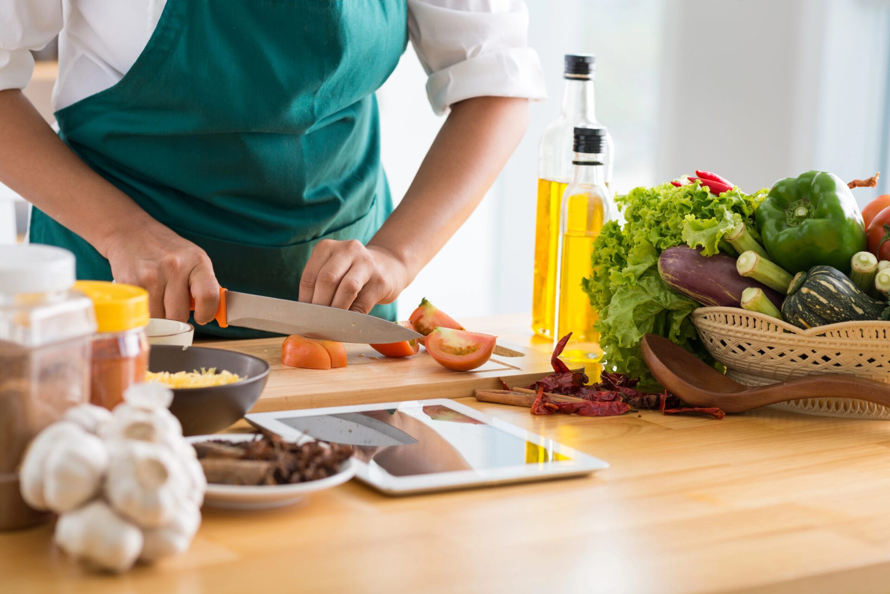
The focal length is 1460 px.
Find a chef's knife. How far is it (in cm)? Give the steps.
Location: (305, 320)
Edges: (191, 303), (419, 336)
Apparent size = sqrt((419 - 191)**2 + (336 - 303)**2) = 230 px
Real size ~ 19.7 cm
Distance = focal length * real size / apparent size = 1460 * 19.7 / 230 = 125.1 cm
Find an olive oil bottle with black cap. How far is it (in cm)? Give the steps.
Location: (558, 182)
Edges: (537, 332), (582, 57)
Apparent size = sqrt((582 - 537)**2 + (332 - 57)**2) = 279 px
Real size ~ 27.2 cm
Distance = focal length * real size / apparent size = 1460 * 27.2 / 279 = 142.3 cm
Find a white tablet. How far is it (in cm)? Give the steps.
Location: (432, 446)
Edges: (244, 417), (605, 468)
Apparent size = sqrt((605 - 244)**2 + (468 - 417)**2) = 365 px
Real size ~ 26.3 cm
Distance = focal length * real size / apparent size = 1460 * 26.3 / 365 = 105.2 cm
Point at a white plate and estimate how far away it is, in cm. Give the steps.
Location: (266, 492)
Edges: (209, 482), (352, 477)
Apparent size = sqrt((352 - 209)**2 + (482 - 477)**2) = 143 px
Real size ~ 9.0 cm
Distance = focal length * real size / apparent size = 1460 * 9.0 / 143 = 91.9 cm
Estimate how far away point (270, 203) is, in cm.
146.3
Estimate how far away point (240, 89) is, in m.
1.380
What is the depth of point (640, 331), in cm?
124.0
